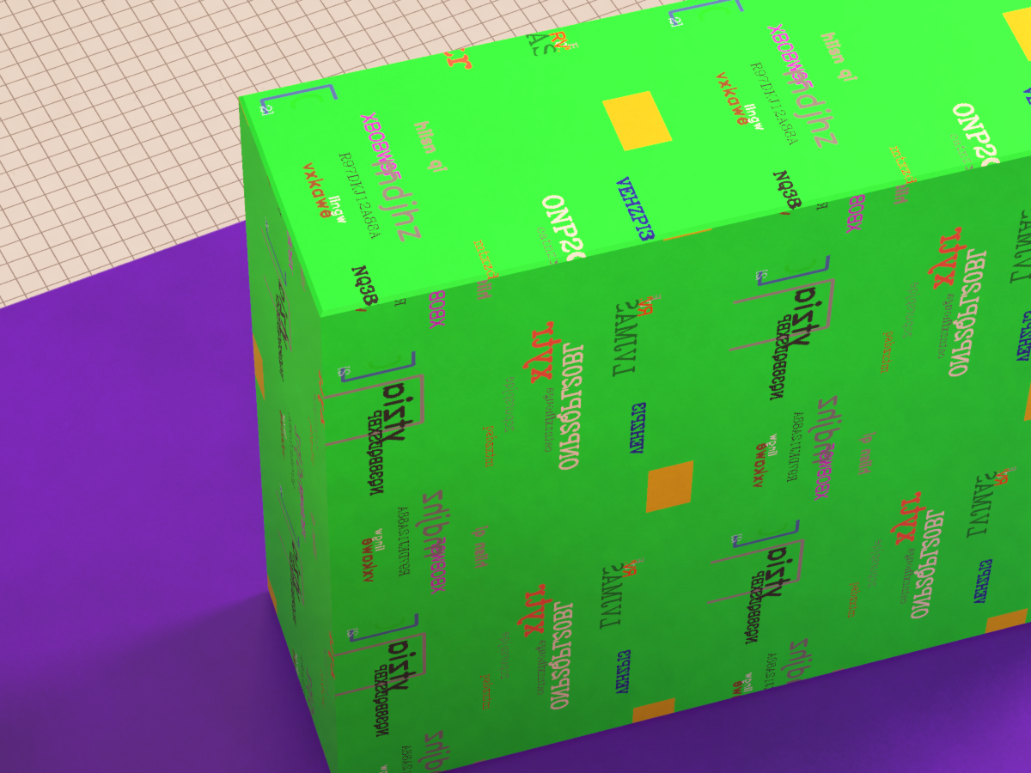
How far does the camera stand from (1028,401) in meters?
0.82

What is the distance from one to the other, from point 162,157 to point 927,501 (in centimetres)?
105.3

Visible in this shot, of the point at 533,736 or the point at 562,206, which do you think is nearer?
the point at 562,206

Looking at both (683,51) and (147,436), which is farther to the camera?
(147,436)

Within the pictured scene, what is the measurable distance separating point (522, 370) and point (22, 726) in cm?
17.5

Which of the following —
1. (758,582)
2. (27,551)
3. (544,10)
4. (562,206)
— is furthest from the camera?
(544,10)

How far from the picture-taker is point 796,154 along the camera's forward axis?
75.9cm

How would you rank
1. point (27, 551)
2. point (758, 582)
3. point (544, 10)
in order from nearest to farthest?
point (758, 582), point (27, 551), point (544, 10)

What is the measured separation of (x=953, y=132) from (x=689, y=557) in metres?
0.12

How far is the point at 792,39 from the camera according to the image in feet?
2.56

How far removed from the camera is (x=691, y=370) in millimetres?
780

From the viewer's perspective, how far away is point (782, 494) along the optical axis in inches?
32.38

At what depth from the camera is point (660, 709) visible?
2.860 ft

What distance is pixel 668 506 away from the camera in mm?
813

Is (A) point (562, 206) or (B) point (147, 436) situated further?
(B) point (147, 436)

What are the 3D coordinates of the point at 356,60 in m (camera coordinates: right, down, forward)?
(-0.078, -0.161, 1.896)

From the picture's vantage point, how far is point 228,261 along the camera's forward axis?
96.1cm

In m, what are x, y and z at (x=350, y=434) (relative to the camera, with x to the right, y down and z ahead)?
(-0.033, 0.009, 0.761)

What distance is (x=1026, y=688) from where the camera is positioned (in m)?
0.88

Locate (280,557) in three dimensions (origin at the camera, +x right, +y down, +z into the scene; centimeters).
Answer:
(-5.3, 3.8, 86.2)

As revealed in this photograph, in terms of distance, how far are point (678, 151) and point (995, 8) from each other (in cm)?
7.8

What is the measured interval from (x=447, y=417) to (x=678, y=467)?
0.200 ft

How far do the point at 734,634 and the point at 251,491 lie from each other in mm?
129
